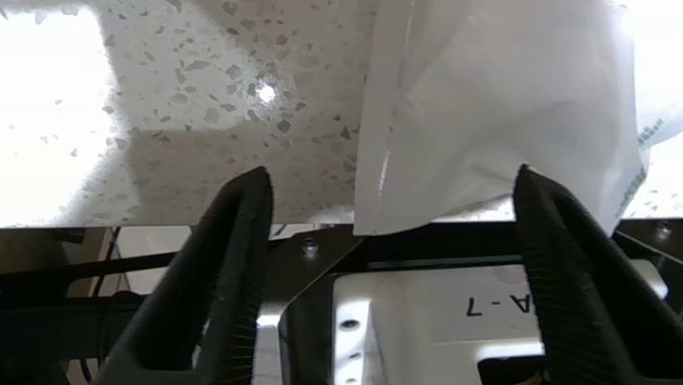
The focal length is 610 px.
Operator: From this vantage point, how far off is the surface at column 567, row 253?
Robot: about 11.6 cm
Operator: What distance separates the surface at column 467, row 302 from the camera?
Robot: about 33.4 cm
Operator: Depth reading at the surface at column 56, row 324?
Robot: about 33.0 cm
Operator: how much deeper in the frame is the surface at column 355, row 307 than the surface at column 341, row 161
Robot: about 16.7 cm
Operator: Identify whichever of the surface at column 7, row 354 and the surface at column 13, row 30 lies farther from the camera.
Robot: the surface at column 7, row 354
